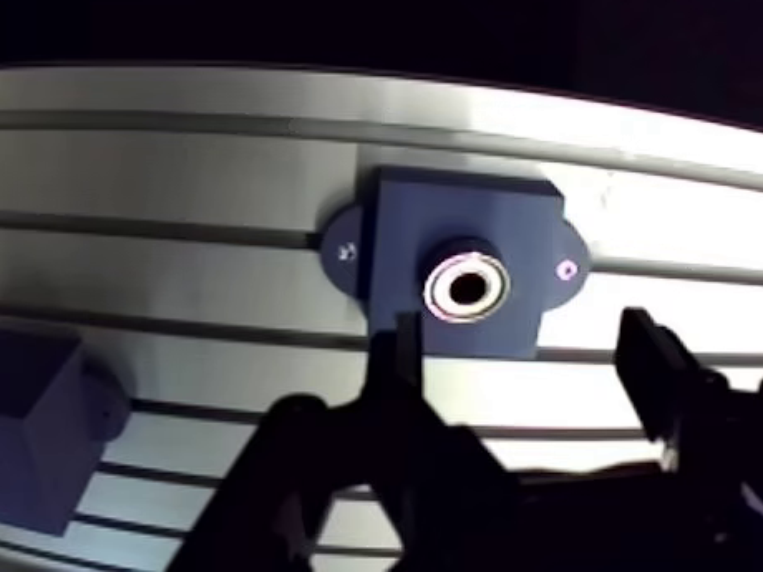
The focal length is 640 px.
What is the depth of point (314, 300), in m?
0.289
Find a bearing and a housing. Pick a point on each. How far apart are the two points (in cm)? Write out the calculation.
Bearing: at (466, 287), depth: about 26.2 cm
Housing: at (433, 214), depth: about 25.1 cm
Difference in the image plane: about 3.2 cm
Depth difference = 26.2 - 25.1 = 1.1 cm
Distance = sqrt(difference in the image plane^2 + depth difference^2) = sqrt(3.2^2 + 1.1^2) = 3.4 cm
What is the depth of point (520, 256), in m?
0.259
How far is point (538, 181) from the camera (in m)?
0.264
